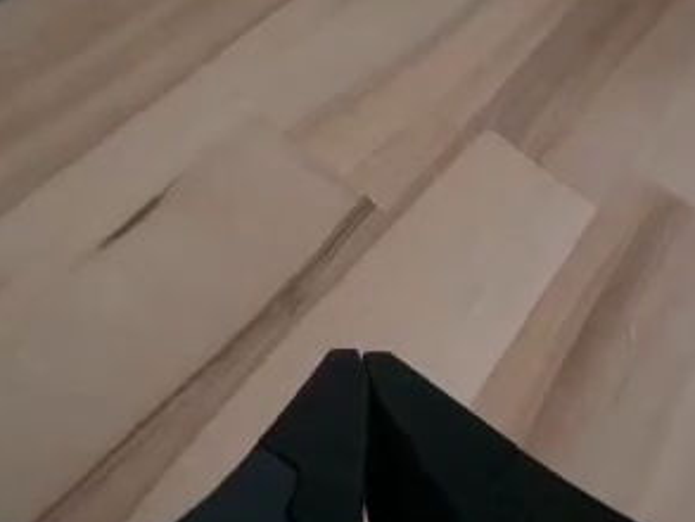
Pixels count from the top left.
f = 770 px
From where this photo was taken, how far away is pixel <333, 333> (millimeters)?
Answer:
186 millimeters
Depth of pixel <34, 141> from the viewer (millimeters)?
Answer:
187 millimeters
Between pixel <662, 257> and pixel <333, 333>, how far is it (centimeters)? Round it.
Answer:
11 centimeters
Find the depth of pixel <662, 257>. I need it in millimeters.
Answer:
231 millimeters
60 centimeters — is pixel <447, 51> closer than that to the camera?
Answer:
yes
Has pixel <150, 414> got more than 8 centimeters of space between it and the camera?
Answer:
yes
